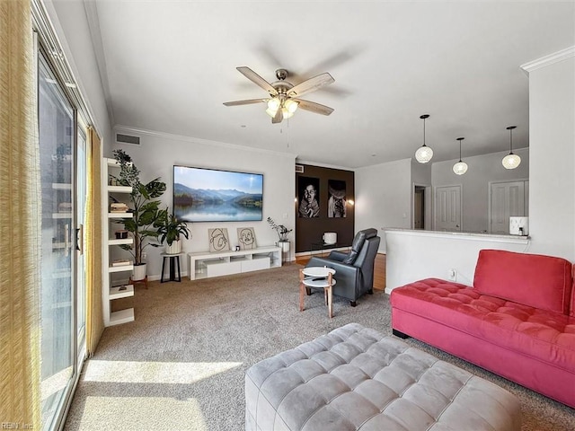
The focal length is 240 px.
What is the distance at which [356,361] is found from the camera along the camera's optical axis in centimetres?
138

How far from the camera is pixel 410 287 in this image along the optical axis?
250 cm

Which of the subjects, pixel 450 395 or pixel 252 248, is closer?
pixel 450 395

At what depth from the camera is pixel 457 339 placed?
199 centimetres

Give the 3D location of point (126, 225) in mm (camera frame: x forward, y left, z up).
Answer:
(3598, 2372, -152)

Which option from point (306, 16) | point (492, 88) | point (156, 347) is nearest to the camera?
point (306, 16)

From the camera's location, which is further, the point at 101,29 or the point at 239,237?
the point at 239,237

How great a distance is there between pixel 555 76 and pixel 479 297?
7.25 feet

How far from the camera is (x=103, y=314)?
2.60m

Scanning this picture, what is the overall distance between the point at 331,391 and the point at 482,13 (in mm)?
2708

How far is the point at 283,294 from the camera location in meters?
3.71

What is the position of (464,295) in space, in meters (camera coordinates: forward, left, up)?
(2.27, -1.64, -0.75)

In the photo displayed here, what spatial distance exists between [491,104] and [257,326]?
4197 millimetres

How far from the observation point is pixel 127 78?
9.00 ft

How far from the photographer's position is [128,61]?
2424 mm

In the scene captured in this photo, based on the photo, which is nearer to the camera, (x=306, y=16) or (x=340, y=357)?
(x=340, y=357)

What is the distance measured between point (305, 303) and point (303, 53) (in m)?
2.93

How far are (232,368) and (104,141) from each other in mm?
3368

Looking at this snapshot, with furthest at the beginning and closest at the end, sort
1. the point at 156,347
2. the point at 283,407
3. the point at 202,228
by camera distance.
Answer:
1. the point at 202,228
2. the point at 156,347
3. the point at 283,407

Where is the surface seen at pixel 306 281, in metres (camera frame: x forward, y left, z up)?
(3.14, -0.25, -0.85)

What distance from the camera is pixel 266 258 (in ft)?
17.7

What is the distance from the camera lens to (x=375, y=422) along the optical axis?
97 centimetres

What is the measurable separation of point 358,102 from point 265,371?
3.28 meters
